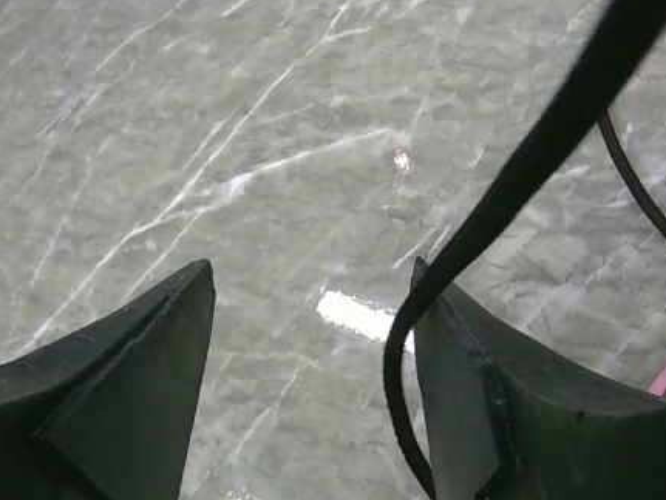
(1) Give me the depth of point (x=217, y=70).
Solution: 13.8 inches
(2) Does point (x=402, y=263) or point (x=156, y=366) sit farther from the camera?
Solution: Point (x=402, y=263)
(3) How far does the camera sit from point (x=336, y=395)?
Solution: 9.6 inches
